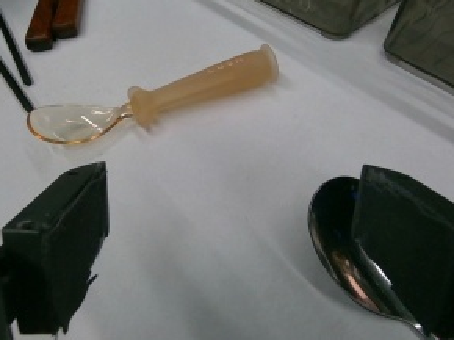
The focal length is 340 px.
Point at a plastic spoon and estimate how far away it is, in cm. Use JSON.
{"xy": [69, 122], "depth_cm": 18.0}
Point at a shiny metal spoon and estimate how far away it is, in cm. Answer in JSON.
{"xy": [354, 271], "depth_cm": 10.9}
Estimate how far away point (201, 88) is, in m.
0.177
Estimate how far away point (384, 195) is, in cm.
8.0
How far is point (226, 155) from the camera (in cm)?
16.1
